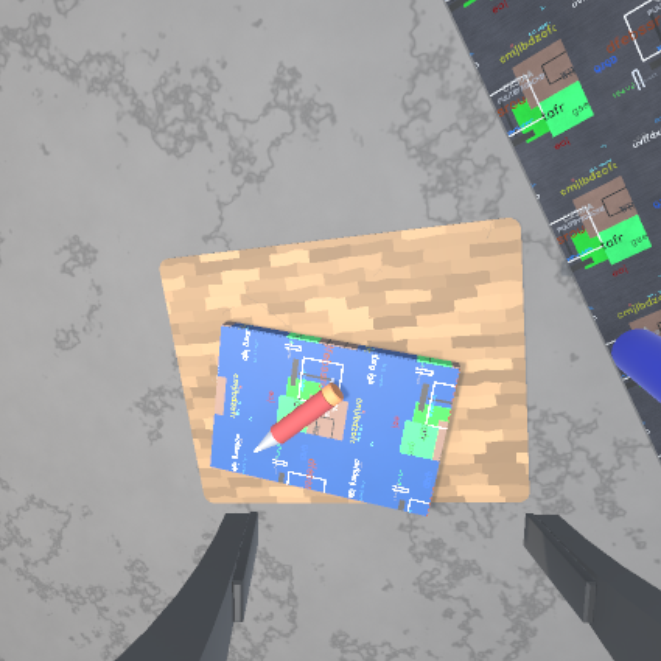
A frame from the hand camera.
What distance is the marker @ <302, 416> from the camera at? No need to be exact. -> 0.43 m.
Pick the nearer of the point at <542, 416> and the point at <538, 16>. -> The point at <542, 416>.
Nearer to camera: the point at <335, 510>, or the point at <591, 216>? -> The point at <335, 510>.
Next, the distance between the book @ <350, 437> and the marker @ <302, 416>. No need to be exact. -> 0.05 m.
